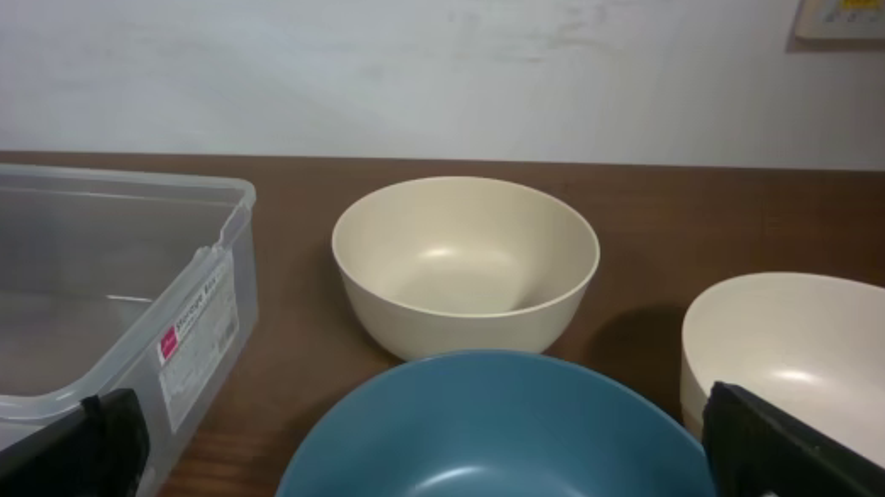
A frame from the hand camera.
[INFO] the blue bowl at (489, 436) height off gripper centerline, wrist view (cm): 13.4 down
[INFO] closer to fingertips, the container at (82, 267) vs the label at (195, 343): label
[INFO] L/R of the blue bowl at (489, 436) w.r.t. gripper: right
[INFO] axial distance tip to the blue bowl at (489, 436) (cm): 12.4
